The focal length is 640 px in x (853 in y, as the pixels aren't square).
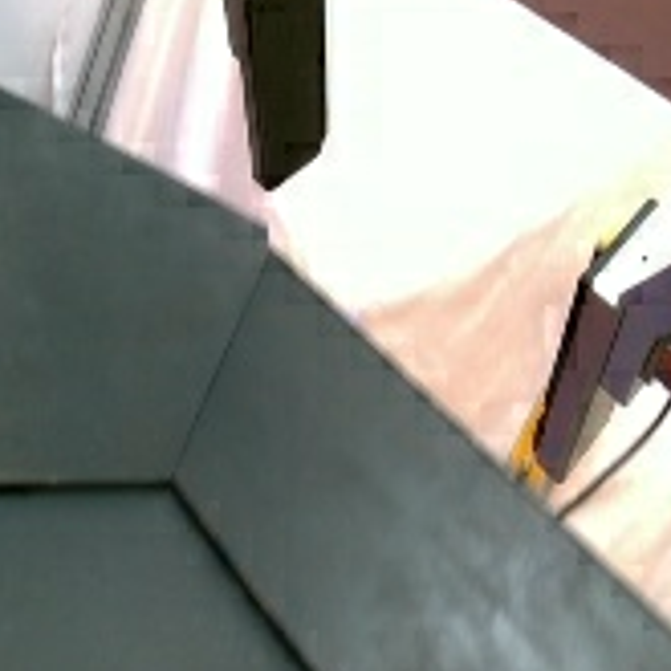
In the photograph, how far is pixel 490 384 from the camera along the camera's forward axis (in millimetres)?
620

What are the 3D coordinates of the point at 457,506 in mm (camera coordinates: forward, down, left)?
(500, 103, -98)

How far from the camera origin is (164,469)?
52.1cm

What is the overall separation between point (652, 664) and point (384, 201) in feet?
1.403

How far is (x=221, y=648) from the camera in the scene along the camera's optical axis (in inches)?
16.46

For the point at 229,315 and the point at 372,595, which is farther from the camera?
the point at 229,315

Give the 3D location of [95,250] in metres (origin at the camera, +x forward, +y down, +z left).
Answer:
(0.498, -0.048, 0.181)

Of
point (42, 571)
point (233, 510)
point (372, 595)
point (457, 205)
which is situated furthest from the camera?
point (457, 205)

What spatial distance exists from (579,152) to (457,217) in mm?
124

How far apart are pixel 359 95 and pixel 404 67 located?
5.6cm

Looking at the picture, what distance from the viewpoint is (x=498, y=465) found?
20.53 inches

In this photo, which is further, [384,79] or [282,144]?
[384,79]

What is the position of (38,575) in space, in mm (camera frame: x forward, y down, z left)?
(380, 108, 177)

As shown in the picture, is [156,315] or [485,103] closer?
[156,315]

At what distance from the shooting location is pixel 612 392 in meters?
0.101

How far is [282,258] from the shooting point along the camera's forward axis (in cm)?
67.3

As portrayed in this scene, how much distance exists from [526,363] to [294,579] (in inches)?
10.97

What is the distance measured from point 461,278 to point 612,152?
162 mm

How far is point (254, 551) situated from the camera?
1.595 feet

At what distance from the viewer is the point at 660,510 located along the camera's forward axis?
0.533 metres

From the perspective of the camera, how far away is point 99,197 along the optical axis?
509 millimetres

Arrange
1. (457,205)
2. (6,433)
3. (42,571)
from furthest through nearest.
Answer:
(457,205), (6,433), (42,571)

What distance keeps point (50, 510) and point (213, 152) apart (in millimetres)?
530
